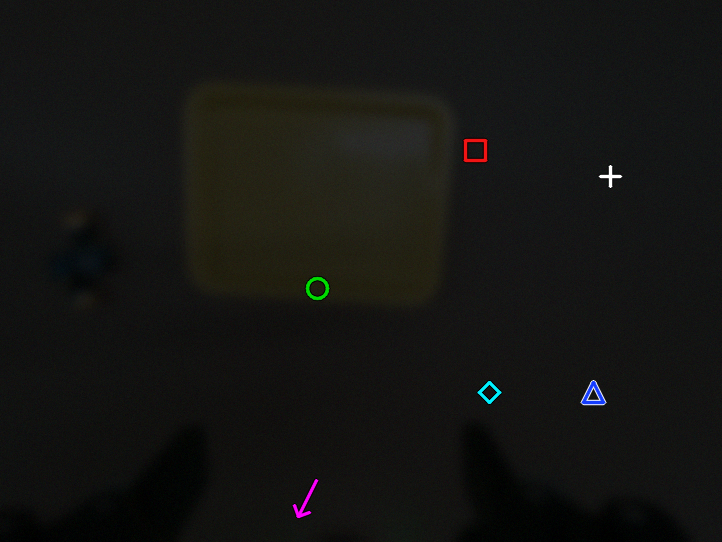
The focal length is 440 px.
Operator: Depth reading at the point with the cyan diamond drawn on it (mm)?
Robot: approximately 627 mm
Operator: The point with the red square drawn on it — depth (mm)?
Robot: approximately 558 mm
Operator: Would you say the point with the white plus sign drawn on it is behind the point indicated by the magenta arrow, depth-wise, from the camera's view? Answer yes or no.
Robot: no
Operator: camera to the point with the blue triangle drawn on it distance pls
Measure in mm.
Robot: approximately 623 mm
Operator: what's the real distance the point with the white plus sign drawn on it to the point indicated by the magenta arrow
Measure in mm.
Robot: approximately 668 mm
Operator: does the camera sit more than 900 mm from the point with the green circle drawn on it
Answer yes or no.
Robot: no
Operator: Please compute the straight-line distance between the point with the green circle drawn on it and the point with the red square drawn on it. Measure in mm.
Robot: approximately 271 mm
